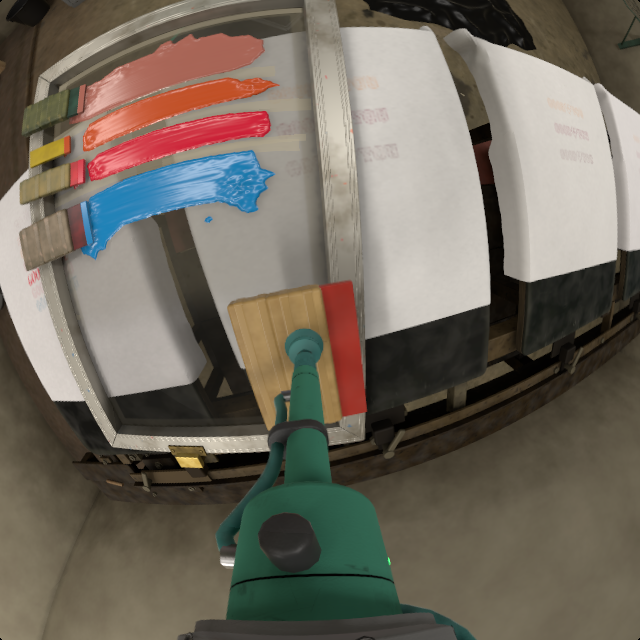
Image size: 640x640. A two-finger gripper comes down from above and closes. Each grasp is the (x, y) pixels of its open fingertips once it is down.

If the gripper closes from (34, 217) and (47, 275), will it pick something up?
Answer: Yes

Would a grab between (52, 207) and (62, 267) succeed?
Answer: Yes

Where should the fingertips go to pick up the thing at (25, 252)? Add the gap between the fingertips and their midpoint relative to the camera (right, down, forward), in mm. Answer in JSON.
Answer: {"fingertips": [[58, 206], [67, 263]], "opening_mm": 80, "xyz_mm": [-340, -112, 231]}

